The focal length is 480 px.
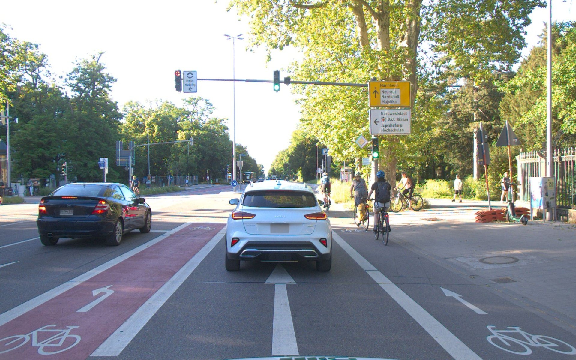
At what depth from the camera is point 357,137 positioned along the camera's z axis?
20.4 m

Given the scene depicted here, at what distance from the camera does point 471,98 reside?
74.2 m

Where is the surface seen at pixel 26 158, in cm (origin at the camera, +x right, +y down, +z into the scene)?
(-3186, -210, 5789)

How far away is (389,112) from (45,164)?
51.9m

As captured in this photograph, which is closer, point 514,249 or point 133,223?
point 514,249

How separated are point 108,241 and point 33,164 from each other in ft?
177

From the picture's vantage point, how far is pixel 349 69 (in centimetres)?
2187

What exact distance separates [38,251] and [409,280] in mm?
7714

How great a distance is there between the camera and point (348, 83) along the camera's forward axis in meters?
22.7

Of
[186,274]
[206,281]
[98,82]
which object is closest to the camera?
[206,281]

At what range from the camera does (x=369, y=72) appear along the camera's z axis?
68.5 ft

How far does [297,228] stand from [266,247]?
58cm

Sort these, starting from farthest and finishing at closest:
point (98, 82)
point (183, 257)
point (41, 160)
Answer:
point (98, 82) > point (41, 160) > point (183, 257)

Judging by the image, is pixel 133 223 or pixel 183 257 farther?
pixel 133 223

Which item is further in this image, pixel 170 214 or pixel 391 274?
pixel 170 214

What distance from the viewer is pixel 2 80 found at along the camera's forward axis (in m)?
20.2

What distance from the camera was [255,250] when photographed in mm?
7453

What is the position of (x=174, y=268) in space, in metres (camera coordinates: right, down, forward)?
(-2.08, 1.53, 8.51)

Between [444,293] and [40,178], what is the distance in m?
58.2

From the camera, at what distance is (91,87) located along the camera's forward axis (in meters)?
63.5

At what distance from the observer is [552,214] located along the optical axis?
14.4m

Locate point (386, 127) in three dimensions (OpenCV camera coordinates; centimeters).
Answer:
(397, -199, 2047)

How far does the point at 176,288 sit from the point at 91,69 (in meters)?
59.9
